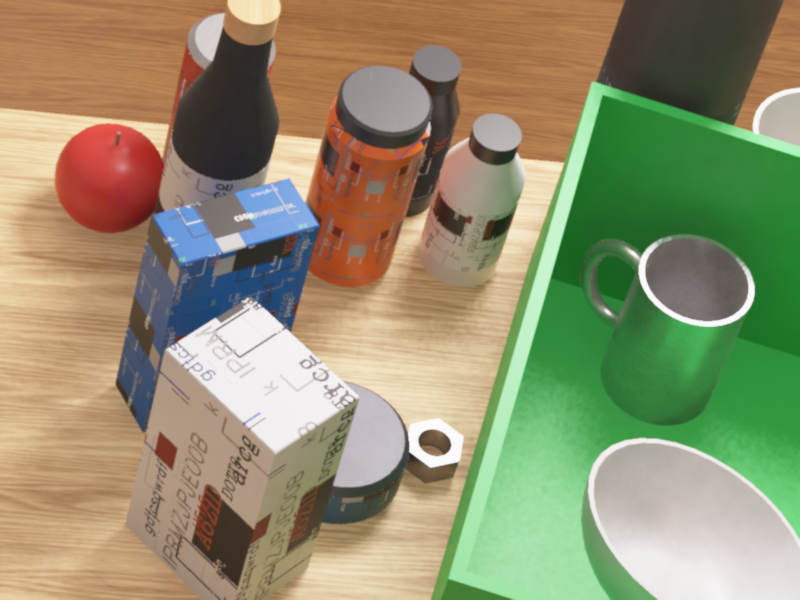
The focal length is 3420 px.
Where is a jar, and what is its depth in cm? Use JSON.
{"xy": [367, 173], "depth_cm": 201.6}
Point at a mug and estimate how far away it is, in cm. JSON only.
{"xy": [669, 324], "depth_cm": 201.0}
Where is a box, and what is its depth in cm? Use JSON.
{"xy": [213, 275], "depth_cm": 190.8}
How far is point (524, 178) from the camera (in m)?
2.076
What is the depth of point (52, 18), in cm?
318.5
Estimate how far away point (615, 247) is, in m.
2.050
